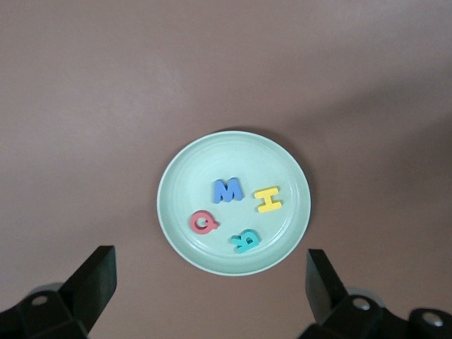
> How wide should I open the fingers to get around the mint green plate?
7.8 in
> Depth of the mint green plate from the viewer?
16.8 in
